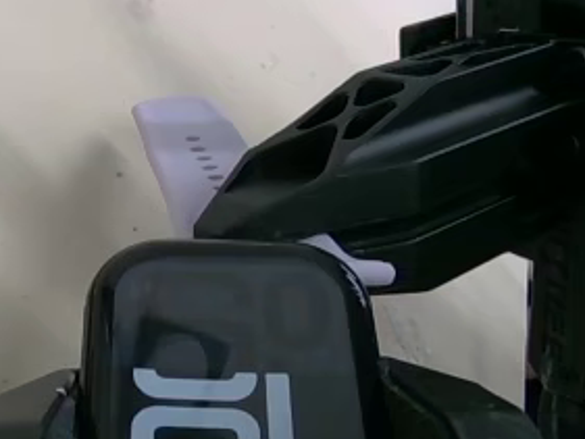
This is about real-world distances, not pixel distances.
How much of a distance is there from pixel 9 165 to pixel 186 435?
0.105 meters

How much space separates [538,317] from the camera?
0.169 meters

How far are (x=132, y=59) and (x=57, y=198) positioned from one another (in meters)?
0.064

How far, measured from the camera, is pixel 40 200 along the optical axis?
0.562 feet

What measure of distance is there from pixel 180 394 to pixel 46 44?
138mm

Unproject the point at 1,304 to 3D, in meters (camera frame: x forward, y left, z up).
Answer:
(0.149, 0.056, -0.016)

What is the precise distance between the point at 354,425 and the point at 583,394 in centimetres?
9.3

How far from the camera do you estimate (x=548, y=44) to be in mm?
140

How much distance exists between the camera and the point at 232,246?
0.104 meters

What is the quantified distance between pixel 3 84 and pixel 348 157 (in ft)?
0.331

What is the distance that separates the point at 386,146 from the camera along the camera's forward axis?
0.384ft

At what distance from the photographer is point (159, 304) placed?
0.096m

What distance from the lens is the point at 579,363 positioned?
16.3 cm

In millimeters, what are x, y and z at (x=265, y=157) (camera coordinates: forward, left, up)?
(131, 5, 10)

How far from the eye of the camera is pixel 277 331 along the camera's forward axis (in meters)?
0.094

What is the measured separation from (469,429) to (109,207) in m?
0.127

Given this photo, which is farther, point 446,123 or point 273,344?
point 446,123

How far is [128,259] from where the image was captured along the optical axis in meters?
0.100

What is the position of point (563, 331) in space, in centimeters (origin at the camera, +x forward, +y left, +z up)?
(16.4, -5.1, -2.2)
